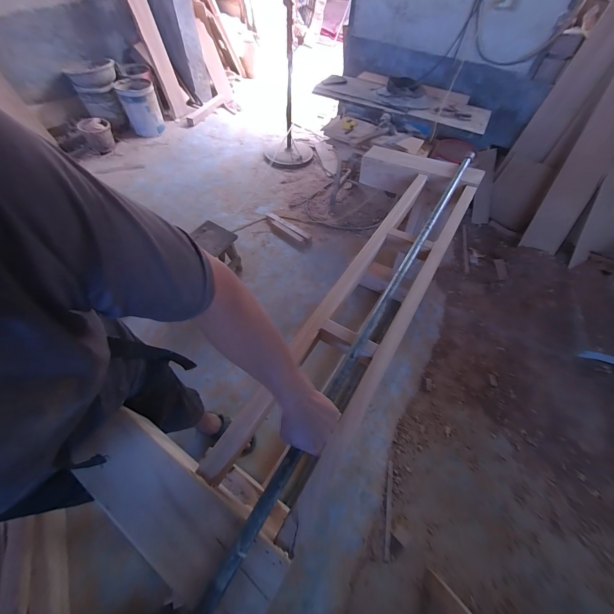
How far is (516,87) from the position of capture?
163.2cm

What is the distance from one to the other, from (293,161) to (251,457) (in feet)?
7.134

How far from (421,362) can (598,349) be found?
0.968 metres

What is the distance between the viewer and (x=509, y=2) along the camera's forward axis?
1393 mm

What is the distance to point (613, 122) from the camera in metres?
1.502

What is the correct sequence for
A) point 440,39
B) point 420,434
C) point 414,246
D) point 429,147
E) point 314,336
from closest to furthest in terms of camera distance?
point 314,336 → point 414,246 → point 420,434 → point 429,147 → point 440,39

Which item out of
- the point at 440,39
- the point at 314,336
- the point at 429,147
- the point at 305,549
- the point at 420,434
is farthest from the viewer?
the point at 440,39

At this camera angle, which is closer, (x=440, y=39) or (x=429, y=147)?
(x=429, y=147)

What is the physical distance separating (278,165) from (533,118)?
1.764 meters

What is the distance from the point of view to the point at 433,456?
1.202m

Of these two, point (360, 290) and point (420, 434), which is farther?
point (360, 290)

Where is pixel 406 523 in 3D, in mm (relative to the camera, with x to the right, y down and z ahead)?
(383, 830, 1021)

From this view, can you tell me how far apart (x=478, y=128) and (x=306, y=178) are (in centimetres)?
118.9

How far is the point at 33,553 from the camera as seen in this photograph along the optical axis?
87.0 centimetres

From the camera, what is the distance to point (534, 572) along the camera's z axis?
3.156ft

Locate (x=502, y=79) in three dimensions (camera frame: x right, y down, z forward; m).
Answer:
(1.198, -1.396, 1.632)

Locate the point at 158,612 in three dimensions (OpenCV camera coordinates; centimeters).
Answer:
(-44.1, 90.8, 79.2)

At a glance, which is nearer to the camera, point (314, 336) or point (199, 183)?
point (314, 336)

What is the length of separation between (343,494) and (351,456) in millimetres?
139

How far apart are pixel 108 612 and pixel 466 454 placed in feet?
4.588

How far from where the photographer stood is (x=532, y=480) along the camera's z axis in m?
1.120

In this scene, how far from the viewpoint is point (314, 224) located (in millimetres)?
1901

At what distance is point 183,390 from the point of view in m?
0.731
